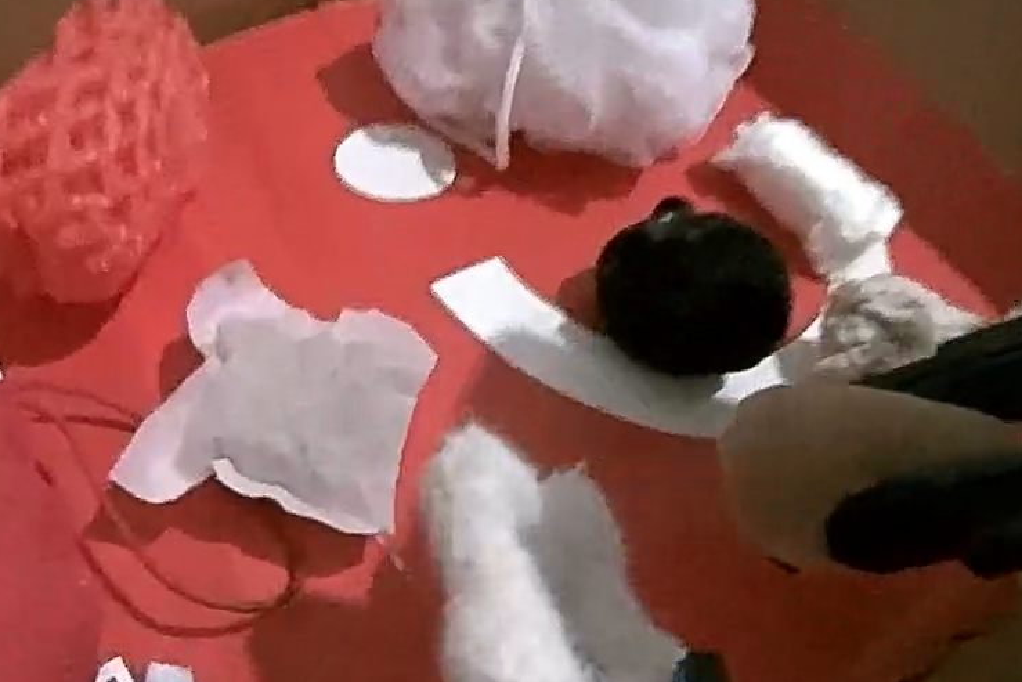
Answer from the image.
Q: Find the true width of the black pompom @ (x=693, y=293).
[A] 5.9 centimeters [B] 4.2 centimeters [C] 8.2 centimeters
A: [B] 4.2 centimeters
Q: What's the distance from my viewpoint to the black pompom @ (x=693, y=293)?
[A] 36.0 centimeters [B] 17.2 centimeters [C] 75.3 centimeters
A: [B] 17.2 centimeters
